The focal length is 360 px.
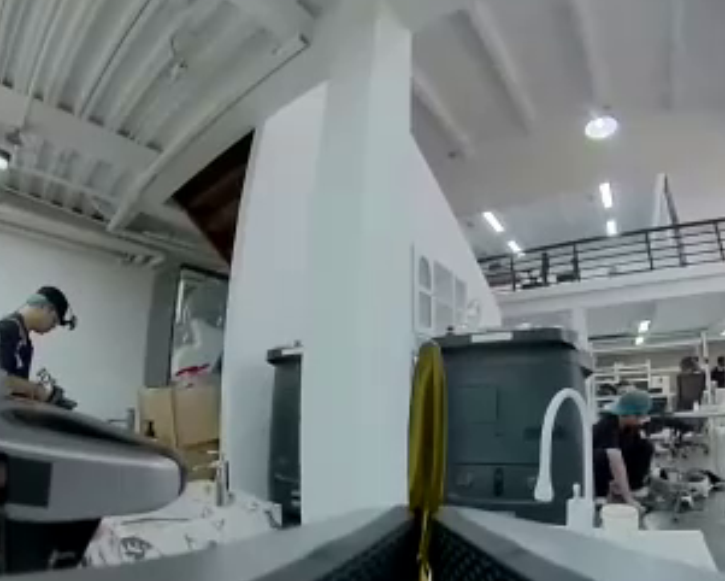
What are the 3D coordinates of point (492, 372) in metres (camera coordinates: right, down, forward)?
(0.408, 0.257, 1.075)

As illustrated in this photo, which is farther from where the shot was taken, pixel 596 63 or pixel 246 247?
pixel 596 63

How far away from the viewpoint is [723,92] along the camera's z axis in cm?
361.6

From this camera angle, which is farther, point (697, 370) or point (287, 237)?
point (697, 370)

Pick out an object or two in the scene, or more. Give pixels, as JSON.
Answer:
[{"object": "gold spoon", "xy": [420, 415]}]

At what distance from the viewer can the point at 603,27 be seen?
3.717m

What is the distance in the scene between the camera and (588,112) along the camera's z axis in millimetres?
5098

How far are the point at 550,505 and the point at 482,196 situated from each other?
6.271 metres

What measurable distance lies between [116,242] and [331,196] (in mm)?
3342

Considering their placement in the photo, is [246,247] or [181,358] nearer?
[246,247]

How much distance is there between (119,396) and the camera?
11.089ft

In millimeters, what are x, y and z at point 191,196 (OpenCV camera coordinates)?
(-1432, -793, 2984)

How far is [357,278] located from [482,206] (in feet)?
19.927

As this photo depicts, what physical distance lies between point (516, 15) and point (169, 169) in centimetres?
464.9

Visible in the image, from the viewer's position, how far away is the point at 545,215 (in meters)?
6.077

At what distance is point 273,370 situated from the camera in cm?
179.1

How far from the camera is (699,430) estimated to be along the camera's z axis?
278.7cm

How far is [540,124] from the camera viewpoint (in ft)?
18.669
